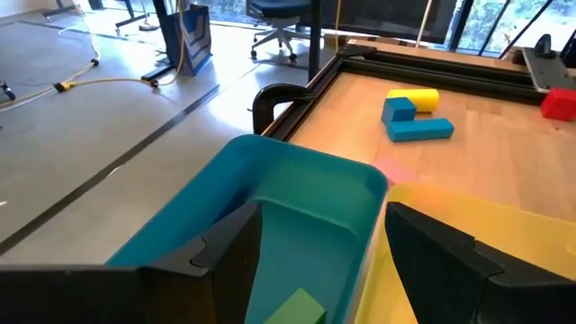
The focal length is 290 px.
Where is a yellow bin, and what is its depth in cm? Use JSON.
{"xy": [535, 237], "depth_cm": 18.6}
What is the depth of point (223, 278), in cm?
6.6
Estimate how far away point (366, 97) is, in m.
0.43
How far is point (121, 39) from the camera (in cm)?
323.4
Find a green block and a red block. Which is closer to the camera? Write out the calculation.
Green block: pixel (301, 310), depth ~ 18.5 cm
Red block: pixel (559, 103), depth ~ 37.2 cm
Comparison: 18.5 < 37.2
Answer: green block
